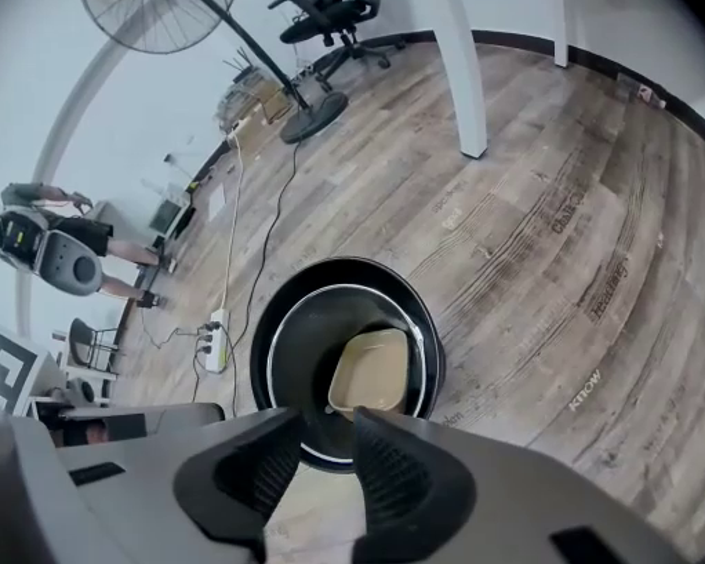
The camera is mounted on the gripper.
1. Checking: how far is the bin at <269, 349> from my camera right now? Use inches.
It's 10.1in away.
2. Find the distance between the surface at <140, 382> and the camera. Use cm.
It's roughly 99.8cm from the lens.
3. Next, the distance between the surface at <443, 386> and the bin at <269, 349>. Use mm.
My estimate is 321mm.
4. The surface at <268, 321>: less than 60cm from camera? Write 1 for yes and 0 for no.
1
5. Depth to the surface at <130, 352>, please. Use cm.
Maybe 130.6cm.
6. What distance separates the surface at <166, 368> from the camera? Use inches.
It's 33.0in away.
